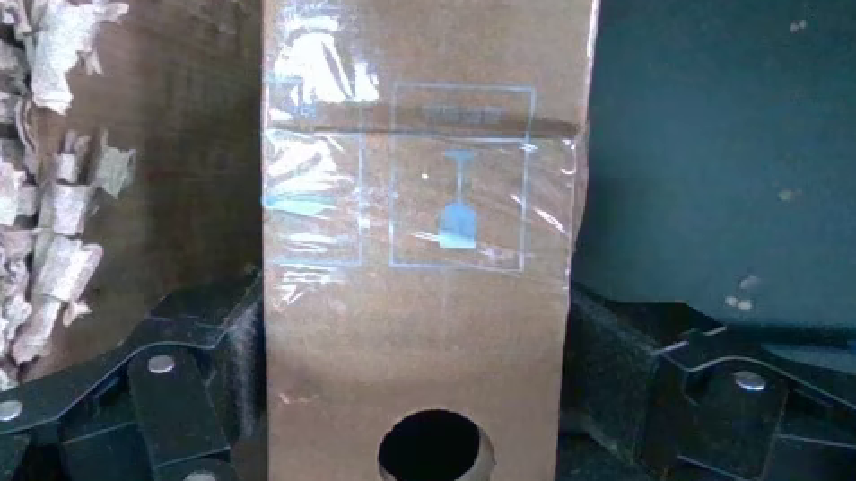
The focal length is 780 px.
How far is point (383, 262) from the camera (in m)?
0.14
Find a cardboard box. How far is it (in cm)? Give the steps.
Pixel: (420, 164)
Edges: (263, 264), (568, 271)
Span in the image = √((568 - 263)² + (271 - 264)²) = 305 px
Actual span ≈ 5.5 cm
Depth = focal length × actual span / span in the image = 780 × 5.5 / 305 = 14.1 cm
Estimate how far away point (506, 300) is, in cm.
14.0
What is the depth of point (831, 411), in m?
0.11
